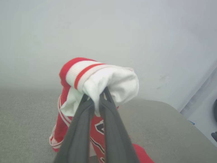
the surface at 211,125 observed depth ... 109.4 cm
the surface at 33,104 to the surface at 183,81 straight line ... 107.4 cm
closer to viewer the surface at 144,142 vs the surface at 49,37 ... the surface at 144,142
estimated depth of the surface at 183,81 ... 95.7 cm
